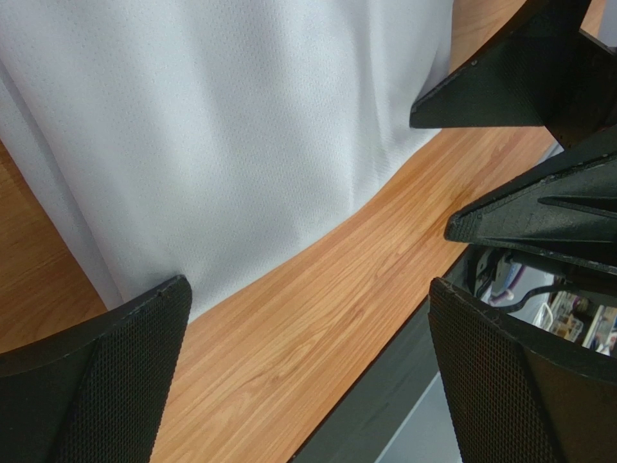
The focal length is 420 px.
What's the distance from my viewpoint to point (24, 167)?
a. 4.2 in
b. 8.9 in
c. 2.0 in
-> a
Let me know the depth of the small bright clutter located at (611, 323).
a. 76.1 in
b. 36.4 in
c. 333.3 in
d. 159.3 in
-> d
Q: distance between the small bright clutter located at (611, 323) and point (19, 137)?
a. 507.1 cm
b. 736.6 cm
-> a
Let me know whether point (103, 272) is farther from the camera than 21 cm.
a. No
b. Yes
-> a
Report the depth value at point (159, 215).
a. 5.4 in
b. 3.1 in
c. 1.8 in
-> a
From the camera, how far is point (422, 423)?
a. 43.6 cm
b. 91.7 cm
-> a
